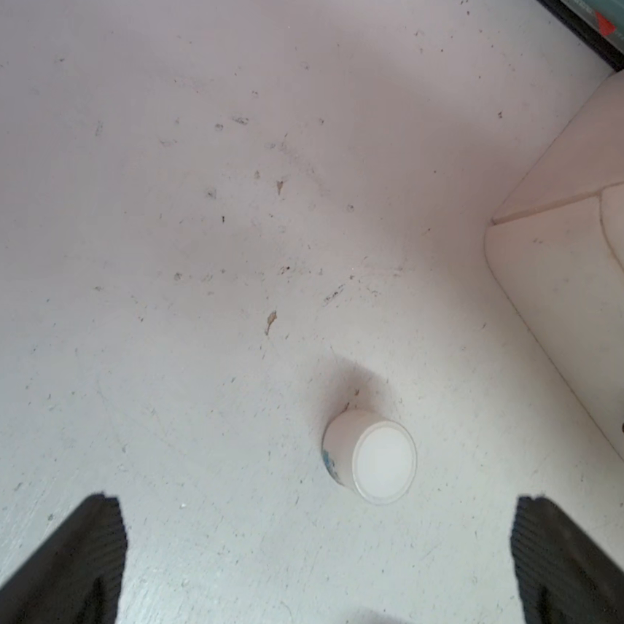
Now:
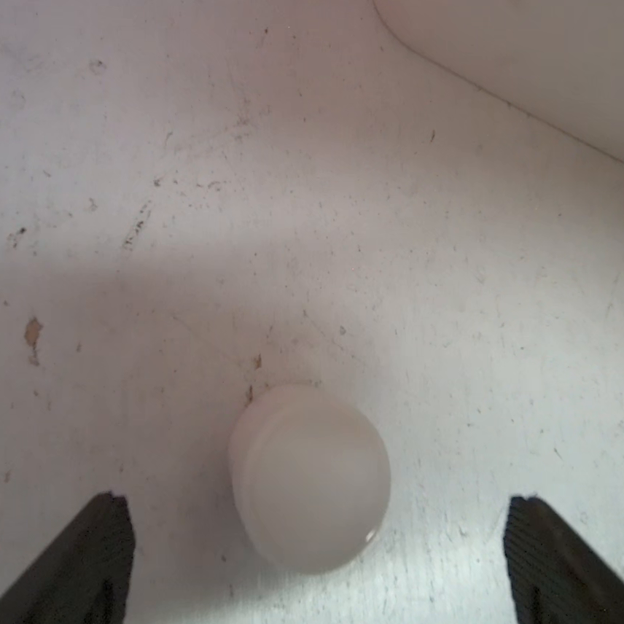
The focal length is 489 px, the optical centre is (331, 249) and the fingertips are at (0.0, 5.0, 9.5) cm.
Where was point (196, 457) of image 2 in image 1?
[311, 422]
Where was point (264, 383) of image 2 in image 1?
[355, 404]
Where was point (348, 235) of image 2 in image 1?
[423, 353]
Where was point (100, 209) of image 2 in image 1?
[323, 276]
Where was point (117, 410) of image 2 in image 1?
[289, 377]
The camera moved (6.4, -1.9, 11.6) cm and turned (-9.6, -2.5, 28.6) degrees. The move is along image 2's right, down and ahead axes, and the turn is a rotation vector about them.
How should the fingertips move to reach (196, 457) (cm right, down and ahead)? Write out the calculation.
Same point in image 1: (311, 422)
Lens distortion: small
With the camera's turn undone = (311, 422) rotated by (9.6, 2.5, -28.6) degrees = (394, 322)
Shift in x = 394 − 196 = 198 px
Pixels from centre = 394 − 331 = 63 px
Depth = (focal length × move right − pixels from centre × move ahead) ÷ shift = (489 × 6.4 − 63 × 11.6) ÷ 198 = (3129.6 − 730.8) ÷ 198 = 2398.8 ÷ 198 = 12.1 cm
Right of the camera ≈ -3.3 cm
Down from the camera ≈ 4.8 cm
From the fingertips = (right, down, depth) − fingertips = (-3.3, 4.8, 12.1) − (0.0, 5.0, 9.5) = (-3.3, -0.2, 2.6) cm
If I closed now, would that point be between the fingertips? no
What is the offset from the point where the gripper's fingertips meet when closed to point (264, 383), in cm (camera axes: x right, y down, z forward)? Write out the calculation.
Same point in image 1: (355, 404)
Lens distortion: small
With the camera's turn undone = (355, 404) rotated by (9.6, 2.5, -28.6) degrees = (424, 287)
Shift in x = 424 − 264 = 160 px
Pixels from centre = 424 − 331 = 93 px
Depth = (focal length × move right − pixels from centre × move ahead) ÷ shift = (489 × 6.4 − 93 × 11.6) ÷ 160 = (3129.6 − 1078.8) ÷ 160 = 2050.8 ÷ 160 = 12.8 cm
Right of the camera ≈ -1.8 cm
Down from the camera ≈ 3.3 cm
From the fingertips = (right, down, depth) − fingertips = (-1.8, 3.3, 12.8) − (0.0, 5.0, 9.5) = (-1.8, -1.7, 3.3) cm
If I closed now, would that point be between the fingertips? no
